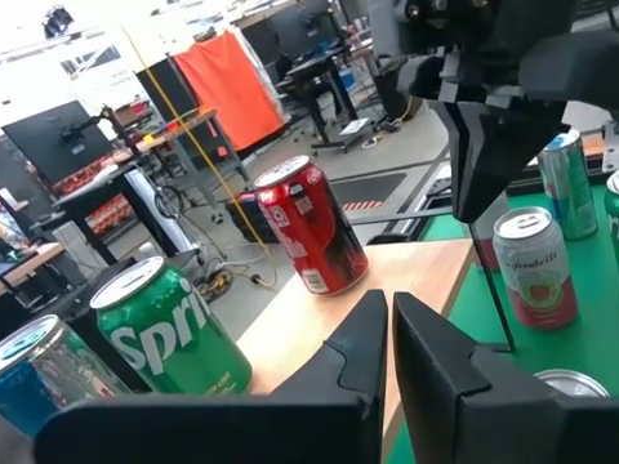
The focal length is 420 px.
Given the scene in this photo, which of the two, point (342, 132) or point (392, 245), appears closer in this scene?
point (392, 245)

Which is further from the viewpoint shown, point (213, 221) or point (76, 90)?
point (76, 90)

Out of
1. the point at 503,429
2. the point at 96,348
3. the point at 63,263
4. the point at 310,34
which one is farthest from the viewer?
the point at 310,34

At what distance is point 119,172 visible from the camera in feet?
10.006

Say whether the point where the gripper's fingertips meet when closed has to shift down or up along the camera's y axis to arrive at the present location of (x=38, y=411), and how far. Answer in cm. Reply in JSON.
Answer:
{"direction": "down", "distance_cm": 7.9}

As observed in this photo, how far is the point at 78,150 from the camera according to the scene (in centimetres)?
295.5

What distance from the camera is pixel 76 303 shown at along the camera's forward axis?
2.220m

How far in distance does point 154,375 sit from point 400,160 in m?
3.366

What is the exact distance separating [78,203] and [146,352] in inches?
120.22

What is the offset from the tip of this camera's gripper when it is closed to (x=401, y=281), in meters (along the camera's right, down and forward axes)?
(0.061, 0.024, 0.256)

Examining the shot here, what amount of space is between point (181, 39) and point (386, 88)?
2.669 metres

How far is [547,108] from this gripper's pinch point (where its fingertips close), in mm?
172

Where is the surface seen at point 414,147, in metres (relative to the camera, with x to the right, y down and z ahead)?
(0.920, -0.735, 3.572)

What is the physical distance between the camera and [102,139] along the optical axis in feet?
10.318

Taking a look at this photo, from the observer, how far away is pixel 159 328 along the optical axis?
284 mm

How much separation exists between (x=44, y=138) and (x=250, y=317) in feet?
5.694

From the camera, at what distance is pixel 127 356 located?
29.3 centimetres

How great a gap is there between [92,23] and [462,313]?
5698mm

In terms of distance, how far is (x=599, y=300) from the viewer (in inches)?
16.49

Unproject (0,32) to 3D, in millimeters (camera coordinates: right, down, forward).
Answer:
(-3015, -1959, 4412)

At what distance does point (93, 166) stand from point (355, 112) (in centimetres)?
278.5

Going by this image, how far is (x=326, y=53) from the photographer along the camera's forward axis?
13.438 ft

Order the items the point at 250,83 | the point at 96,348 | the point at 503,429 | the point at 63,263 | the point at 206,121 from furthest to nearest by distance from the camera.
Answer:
the point at 250,83, the point at 206,121, the point at 63,263, the point at 96,348, the point at 503,429

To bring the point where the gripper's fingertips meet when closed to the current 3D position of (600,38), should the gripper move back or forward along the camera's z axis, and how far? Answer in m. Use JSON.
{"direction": "forward", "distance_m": 0.039}

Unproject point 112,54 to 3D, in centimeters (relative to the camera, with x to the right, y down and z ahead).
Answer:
(-224.9, -204.5, 504.4)

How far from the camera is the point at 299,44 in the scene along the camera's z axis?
406.1 cm

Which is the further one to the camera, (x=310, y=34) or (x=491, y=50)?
(x=310, y=34)
